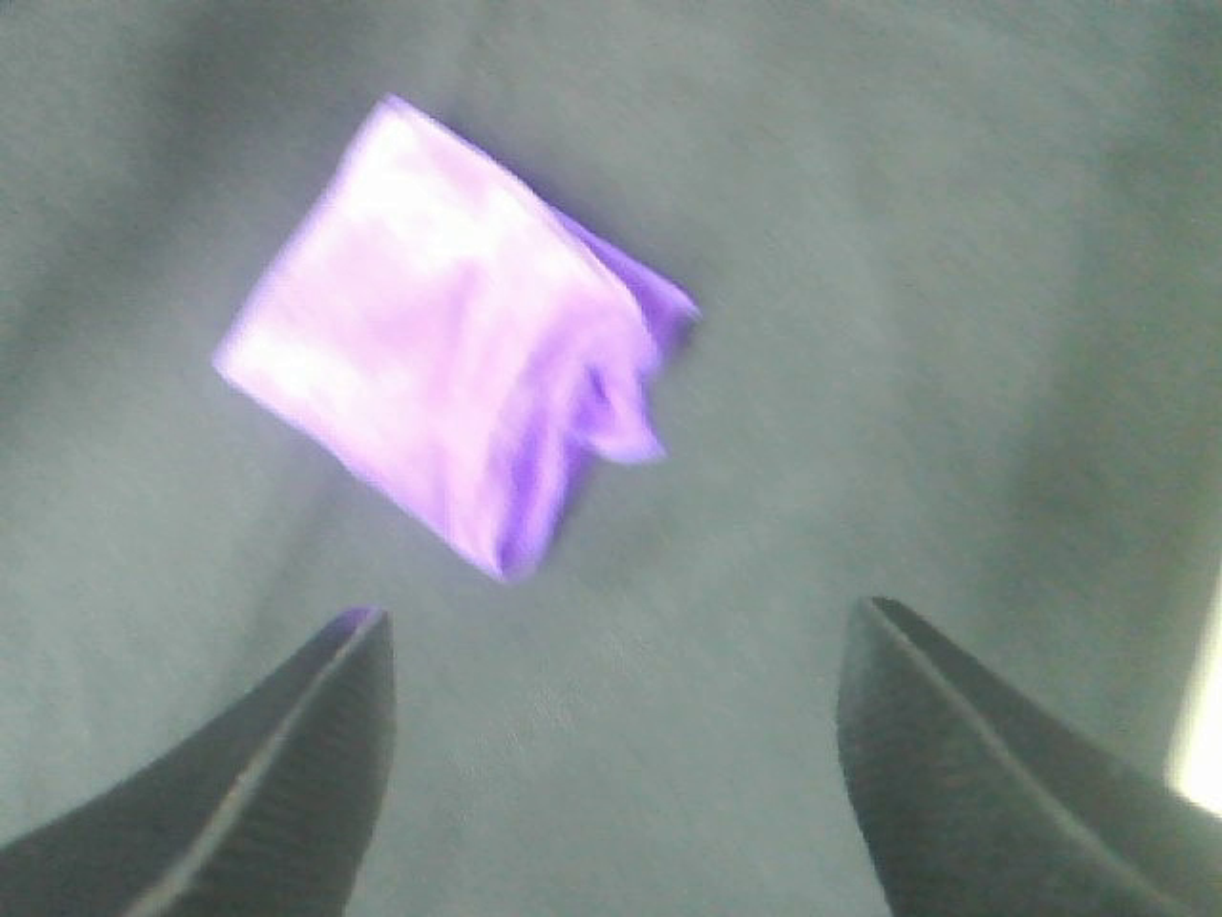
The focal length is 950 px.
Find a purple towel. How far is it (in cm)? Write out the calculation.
Location: (449, 409)
Edge pixels: (296, 230), (629, 463)
Apparent size = √((629 - 296)² + (463 - 230)²) = 406 px
True size ≈ 18.2 cm
Distance from the camera = focal length × true size / apparent size = 950 × 18.2 / 406 = 42.6 cm
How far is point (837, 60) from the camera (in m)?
0.412
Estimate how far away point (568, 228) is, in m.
0.411
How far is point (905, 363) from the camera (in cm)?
39.6
